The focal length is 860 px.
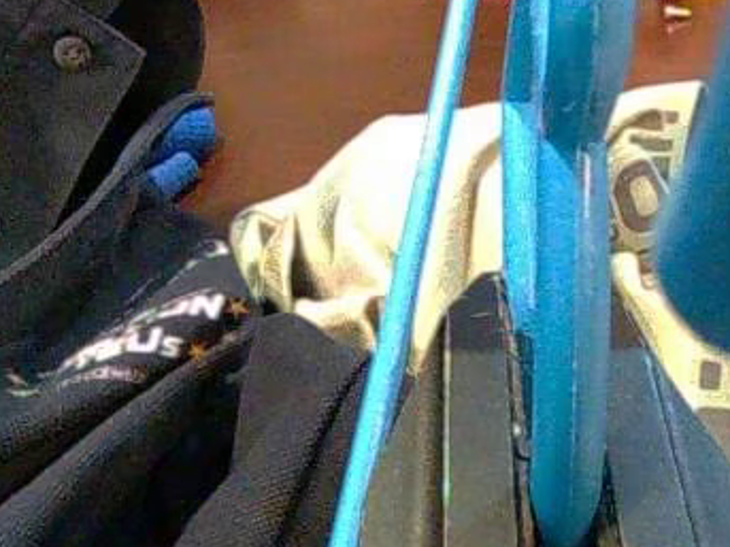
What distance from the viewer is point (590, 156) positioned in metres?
0.066

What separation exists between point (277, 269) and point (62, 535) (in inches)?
3.62

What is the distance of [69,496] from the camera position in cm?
17.9

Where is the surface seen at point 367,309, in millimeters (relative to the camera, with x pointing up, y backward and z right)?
(-9, -217, 1)

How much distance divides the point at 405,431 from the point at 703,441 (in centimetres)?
2.7

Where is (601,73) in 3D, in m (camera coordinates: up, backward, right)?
(0.015, -0.064, 0.018)

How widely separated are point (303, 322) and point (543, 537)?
14.1 cm

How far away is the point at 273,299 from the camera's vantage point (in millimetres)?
247

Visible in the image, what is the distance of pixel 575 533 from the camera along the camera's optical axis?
0.070 metres

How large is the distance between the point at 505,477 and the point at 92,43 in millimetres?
214

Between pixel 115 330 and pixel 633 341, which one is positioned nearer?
pixel 633 341

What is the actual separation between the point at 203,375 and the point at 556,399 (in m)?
0.148

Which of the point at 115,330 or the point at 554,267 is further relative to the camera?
the point at 115,330

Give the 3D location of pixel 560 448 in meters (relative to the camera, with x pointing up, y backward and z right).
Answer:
(-0.014, -0.069, 0.015)

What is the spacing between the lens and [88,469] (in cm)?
18.2

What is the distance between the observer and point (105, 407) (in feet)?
0.657

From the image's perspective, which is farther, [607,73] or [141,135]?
[141,135]

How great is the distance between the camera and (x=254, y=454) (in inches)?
7.38

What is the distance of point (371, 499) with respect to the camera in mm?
77

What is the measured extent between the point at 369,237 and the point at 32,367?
0.292ft

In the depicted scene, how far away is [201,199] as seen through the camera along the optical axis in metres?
0.386
